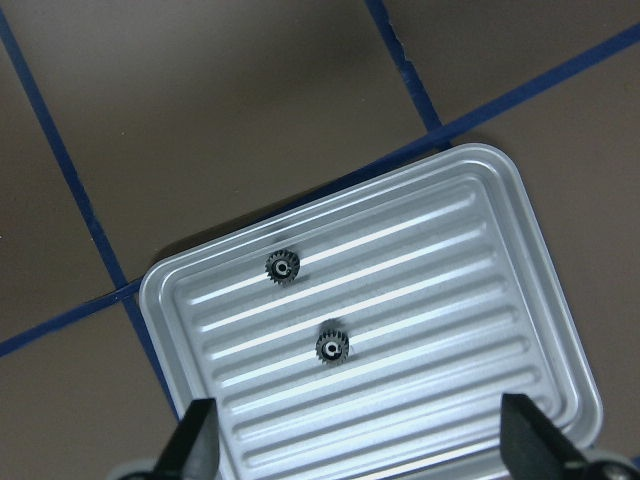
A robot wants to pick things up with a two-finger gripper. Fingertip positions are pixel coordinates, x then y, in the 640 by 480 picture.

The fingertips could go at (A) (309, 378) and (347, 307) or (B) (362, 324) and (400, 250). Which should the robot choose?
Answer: A

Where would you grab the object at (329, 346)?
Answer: [[302, 343], [365, 348]]

